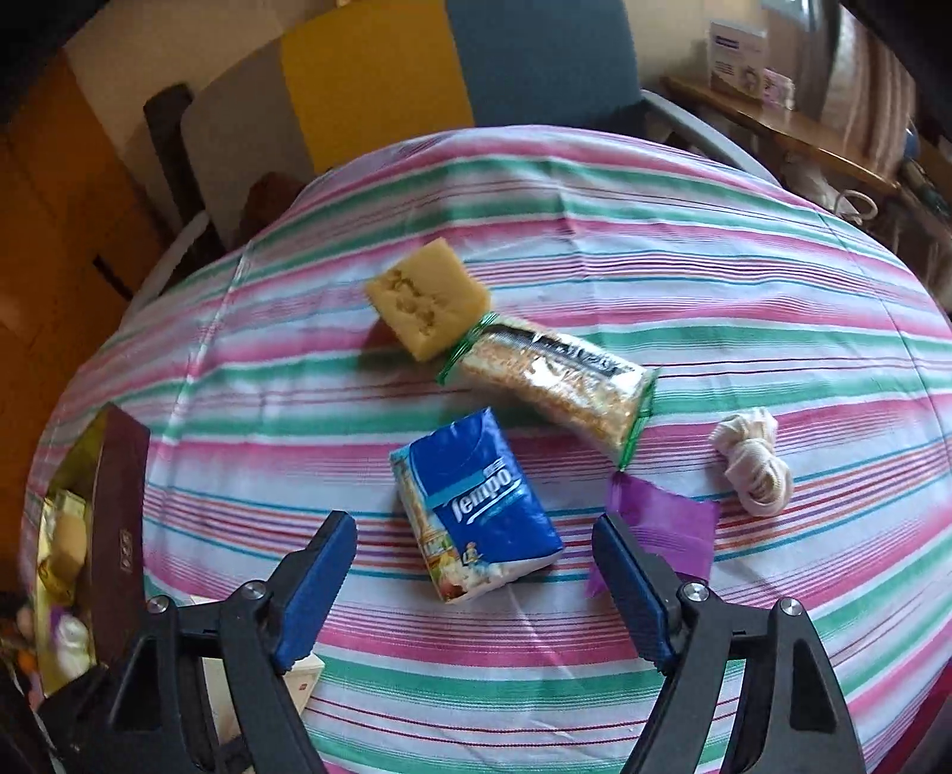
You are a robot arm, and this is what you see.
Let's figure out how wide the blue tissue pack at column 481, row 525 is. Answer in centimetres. It's about 5 cm across.
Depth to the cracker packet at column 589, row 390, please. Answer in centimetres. The depth is 16 cm.
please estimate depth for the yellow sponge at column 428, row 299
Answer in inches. Close to 8 in.
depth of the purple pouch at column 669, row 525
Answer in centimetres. Roughly 12 cm.
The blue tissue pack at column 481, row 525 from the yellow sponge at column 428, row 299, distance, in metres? Looks like 0.13 m.
